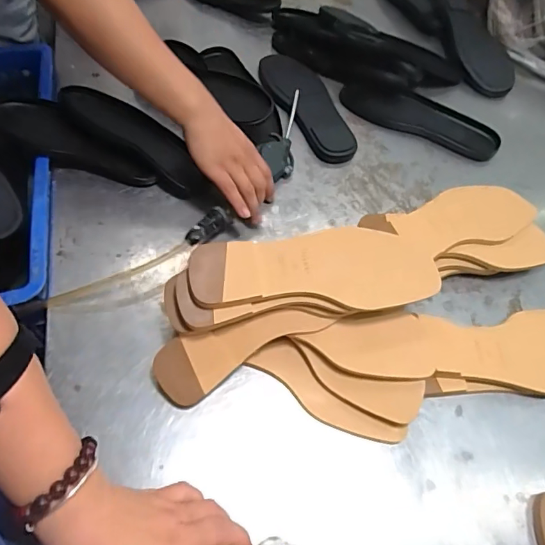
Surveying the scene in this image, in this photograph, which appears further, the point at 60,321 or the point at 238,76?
the point at 238,76

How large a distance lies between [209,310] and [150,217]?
195mm

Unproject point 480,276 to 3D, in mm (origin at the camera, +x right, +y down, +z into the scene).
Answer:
(248, -1, 582)

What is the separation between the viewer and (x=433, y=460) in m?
0.490

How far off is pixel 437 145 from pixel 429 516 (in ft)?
1.520

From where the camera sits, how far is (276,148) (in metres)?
0.620

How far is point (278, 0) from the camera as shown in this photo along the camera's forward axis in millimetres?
824

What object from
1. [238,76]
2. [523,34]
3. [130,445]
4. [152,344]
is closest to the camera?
[130,445]

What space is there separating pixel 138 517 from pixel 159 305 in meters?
0.207

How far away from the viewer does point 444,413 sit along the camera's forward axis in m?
0.507

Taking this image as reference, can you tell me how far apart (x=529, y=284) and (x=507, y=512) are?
9.83 inches

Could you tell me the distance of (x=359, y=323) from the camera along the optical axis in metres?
0.500

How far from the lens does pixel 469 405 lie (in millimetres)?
513

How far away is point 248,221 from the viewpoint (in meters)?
0.580

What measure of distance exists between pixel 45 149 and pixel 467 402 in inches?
22.97

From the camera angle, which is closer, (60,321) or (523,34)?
(60,321)

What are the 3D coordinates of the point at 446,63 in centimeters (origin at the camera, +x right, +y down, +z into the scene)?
(29.7, -36.2, 77.2)

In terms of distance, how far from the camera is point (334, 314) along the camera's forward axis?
49.2 centimetres

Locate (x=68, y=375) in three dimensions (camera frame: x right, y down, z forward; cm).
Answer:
(-20.8, 9.9, 49.4)

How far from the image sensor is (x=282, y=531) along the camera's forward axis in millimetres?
463

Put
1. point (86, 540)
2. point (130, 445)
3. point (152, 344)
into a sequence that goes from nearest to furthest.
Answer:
1. point (86, 540)
2. point (130, 445)
3. point (152, 344)

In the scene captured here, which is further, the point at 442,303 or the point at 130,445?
the point at 442,303

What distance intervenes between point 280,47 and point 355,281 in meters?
0.526
